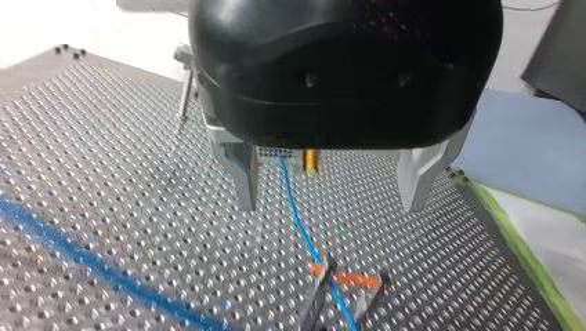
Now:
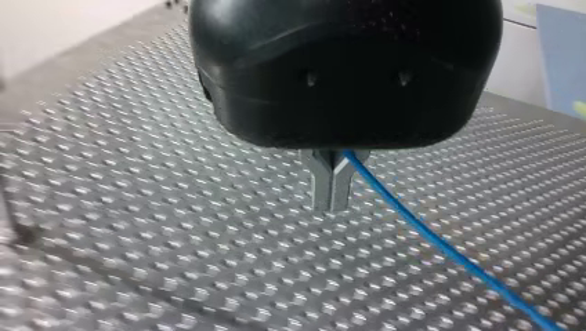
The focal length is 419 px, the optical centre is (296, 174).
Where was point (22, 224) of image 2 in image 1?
out of view
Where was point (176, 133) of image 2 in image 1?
[69, 158]
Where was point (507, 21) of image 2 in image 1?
hidden
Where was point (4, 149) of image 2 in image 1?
out of view
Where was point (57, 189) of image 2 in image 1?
out of view
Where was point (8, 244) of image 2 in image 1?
out of view
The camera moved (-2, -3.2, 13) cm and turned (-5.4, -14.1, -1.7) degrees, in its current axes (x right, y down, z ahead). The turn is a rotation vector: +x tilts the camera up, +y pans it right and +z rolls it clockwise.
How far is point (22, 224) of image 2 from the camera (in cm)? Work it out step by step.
In image 1: out of view, so can't triangulate
Depth by eye ≈ 27.5 cm
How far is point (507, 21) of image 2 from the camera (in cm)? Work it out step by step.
In image 1: hidden, so can't triangulate
Depth by eye ≈ 100.4 cm
